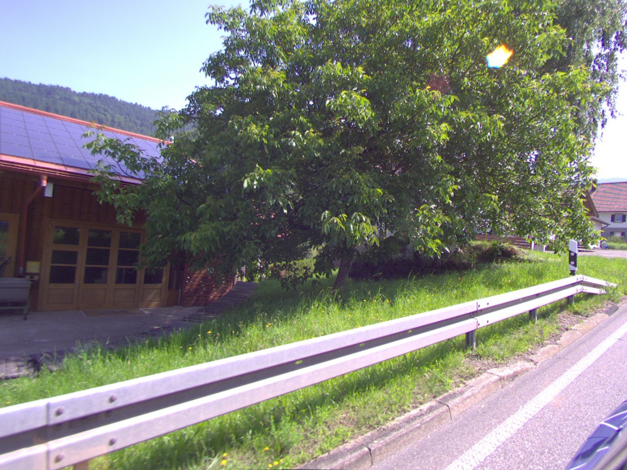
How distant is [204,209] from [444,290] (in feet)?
16.8

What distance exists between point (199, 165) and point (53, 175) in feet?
18.4

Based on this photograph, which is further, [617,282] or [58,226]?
[58,226]

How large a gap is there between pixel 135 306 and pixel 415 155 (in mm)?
14247

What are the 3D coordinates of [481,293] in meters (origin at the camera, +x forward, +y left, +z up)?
(7.21, -3.06, -1.02)

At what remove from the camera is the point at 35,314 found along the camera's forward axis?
14553mm

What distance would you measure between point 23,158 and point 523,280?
14571 millimetres

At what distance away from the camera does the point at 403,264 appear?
657 inches

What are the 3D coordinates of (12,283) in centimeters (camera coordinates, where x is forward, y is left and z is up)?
(1322, 1049, -163)

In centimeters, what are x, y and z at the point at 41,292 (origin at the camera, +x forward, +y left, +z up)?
(1496, 1070, -219)

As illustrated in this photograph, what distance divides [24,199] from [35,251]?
6.37 ft

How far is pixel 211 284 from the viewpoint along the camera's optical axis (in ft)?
64.6

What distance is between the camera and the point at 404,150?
943 centimetres

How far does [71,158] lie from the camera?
13.4m

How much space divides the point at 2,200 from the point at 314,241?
12.5 m

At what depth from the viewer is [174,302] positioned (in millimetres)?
18623

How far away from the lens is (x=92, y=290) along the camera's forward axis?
53.1 feet

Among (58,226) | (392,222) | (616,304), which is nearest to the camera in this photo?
(392,222)

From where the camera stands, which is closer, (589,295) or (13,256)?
(589,295)

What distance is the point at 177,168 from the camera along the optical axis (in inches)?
378

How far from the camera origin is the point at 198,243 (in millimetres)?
7367

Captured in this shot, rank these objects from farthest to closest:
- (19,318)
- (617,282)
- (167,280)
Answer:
(167,280) → (19,318) → (617,282)

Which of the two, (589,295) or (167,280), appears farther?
(167,280)
